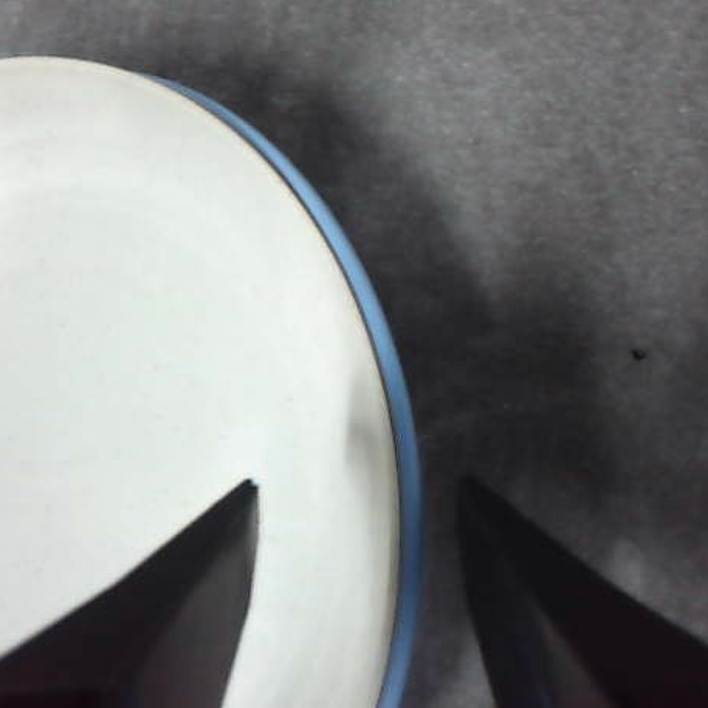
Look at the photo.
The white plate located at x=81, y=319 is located 9.4 centimeters from the end effector's fingertips.
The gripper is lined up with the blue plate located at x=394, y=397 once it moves 0.6 centimeters right and 1.8 centimeters up.
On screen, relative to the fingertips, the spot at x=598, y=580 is lower.
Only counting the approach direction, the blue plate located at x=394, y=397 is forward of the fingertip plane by 0.5 centimeters.
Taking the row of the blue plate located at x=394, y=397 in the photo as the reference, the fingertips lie below it.
